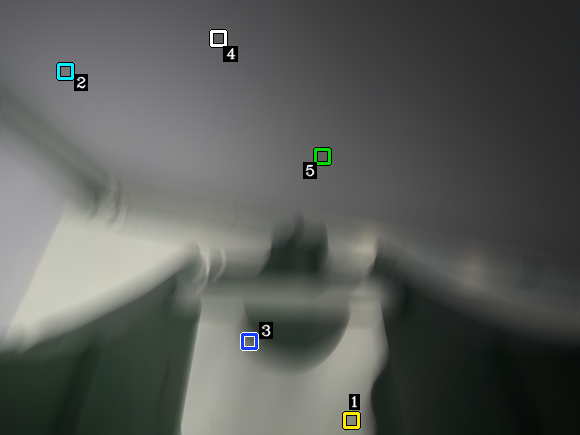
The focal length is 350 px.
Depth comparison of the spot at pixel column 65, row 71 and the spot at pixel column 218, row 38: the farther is the spot at pixel column 65, row 71.
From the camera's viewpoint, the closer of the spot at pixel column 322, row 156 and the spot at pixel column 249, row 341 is the spot at pixel column 322, row 156.
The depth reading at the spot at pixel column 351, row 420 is 34.8 cm.
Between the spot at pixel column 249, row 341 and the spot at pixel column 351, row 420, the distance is 12.8 cm.
